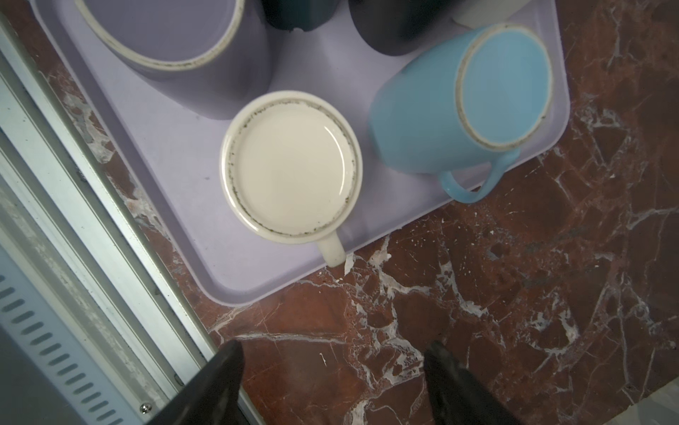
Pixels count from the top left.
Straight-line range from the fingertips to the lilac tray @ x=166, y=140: 194 millimetres.
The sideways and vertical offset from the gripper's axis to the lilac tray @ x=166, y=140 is 129 millimetres to the left and 50 millimetres up.
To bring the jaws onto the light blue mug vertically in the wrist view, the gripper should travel 76 millimetres up.
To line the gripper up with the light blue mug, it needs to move 65 millimetres to the right.
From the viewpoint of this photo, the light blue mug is 120 millimetres away.
